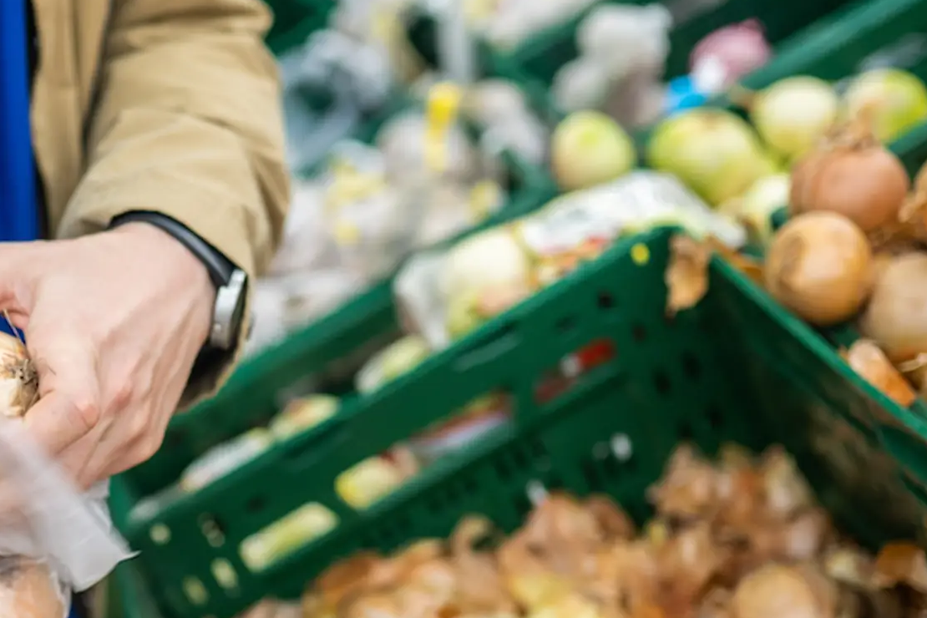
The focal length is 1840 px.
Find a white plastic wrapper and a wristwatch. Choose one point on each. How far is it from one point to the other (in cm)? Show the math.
White plastic wrapper: pixel (541, 251), depth ~ 133.0 cm
Wristwatch: pixel (220, 277), depth ~ 90.3 cm
Offset in the image plane ~ 19.4 cm
Depth offset = 133.0 - 90.3 = 42.7 cm
Straight-line distance = sqrt(offset in the image plane**2 + depth offset**2) = sqrt(19.4**2 + 42.7**2) = 46.9 cm
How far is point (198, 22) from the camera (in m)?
0.972
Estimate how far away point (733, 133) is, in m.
1.425
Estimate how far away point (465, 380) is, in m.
1.164
